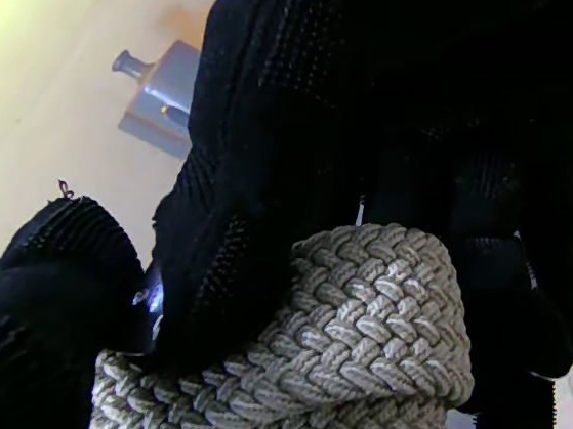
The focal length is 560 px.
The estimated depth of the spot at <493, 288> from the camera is 0.135 m.
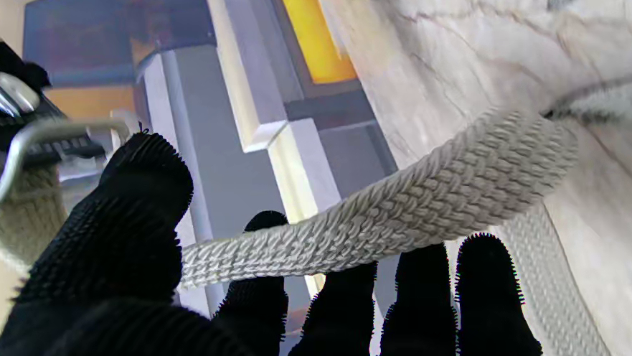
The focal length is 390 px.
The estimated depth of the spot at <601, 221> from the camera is 0.195 m.
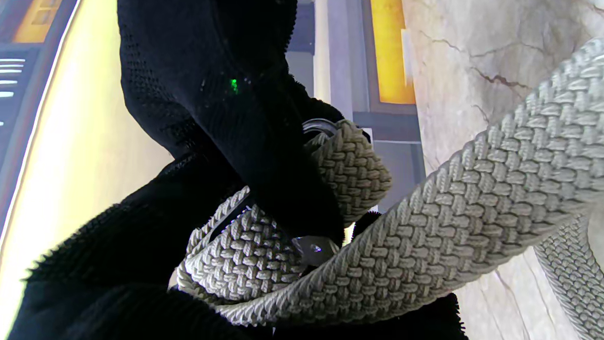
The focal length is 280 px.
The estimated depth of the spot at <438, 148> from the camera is 0.410 m.
